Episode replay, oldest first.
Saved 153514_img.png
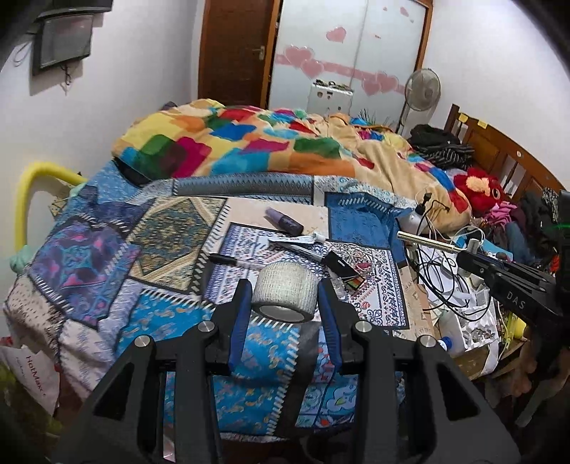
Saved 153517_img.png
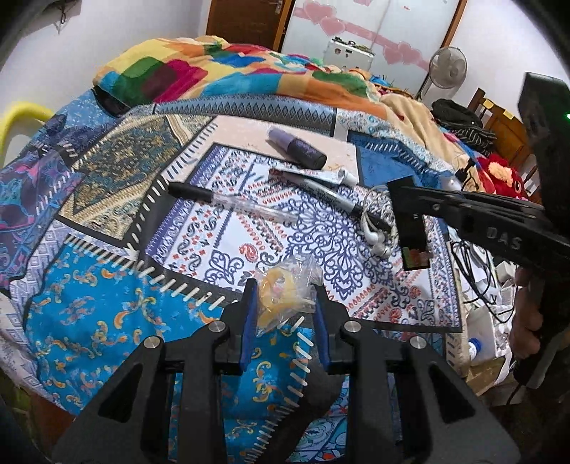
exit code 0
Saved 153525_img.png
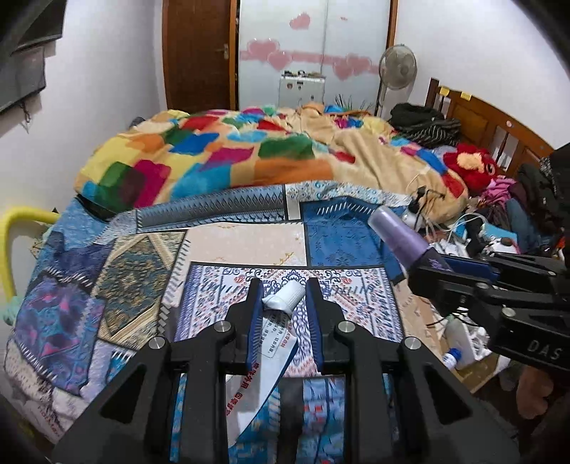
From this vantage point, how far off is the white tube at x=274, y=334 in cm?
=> 10.7
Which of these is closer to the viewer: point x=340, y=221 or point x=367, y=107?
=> point x=340, y=221
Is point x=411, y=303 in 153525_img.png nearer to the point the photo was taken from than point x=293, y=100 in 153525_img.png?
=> Yep
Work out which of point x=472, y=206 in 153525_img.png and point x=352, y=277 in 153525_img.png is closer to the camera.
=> point x=352, y=277 in 153525_img.png
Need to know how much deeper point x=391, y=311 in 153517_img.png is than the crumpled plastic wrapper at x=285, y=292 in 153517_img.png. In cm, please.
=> 4.8
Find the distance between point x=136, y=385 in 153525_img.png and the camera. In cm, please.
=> 4.5
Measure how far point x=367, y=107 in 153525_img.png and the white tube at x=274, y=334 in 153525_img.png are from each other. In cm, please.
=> 231.9
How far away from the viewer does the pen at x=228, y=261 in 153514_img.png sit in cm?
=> 33.2
